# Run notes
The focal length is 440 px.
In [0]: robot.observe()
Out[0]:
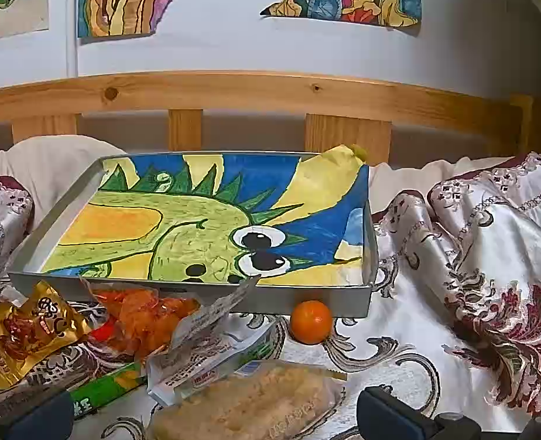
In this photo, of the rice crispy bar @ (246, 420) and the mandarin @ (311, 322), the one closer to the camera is the rice crispy bar.
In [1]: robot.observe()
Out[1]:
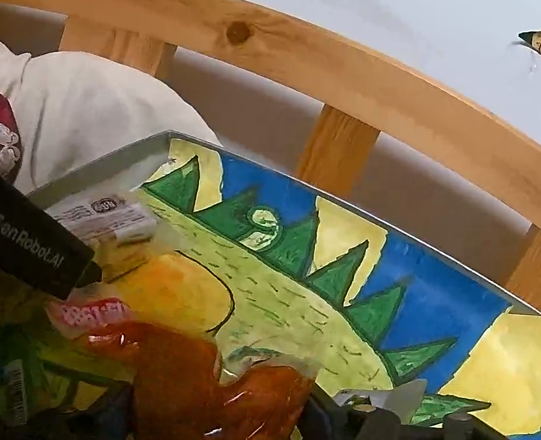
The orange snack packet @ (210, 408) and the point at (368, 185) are 10.0 in apart.
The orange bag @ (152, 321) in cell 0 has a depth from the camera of 11.5 in.
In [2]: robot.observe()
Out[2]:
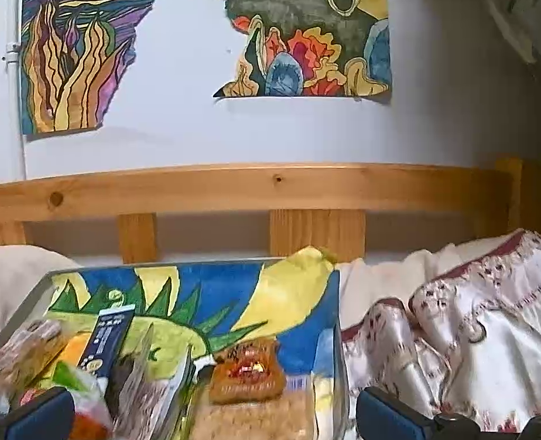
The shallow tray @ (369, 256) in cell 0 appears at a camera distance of 15.4 in.
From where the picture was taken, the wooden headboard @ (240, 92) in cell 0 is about 22.7 in away.
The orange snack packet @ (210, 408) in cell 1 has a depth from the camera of 4.4 in.
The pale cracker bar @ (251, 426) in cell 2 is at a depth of 11.9 in.
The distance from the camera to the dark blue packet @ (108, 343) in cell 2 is 15.9 in.
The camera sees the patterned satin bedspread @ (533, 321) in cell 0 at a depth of 11.8 in.
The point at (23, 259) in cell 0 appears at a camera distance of 16.2 in.
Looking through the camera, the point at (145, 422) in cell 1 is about 4.3 in away.
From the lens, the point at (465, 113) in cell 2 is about 22.6 in away.
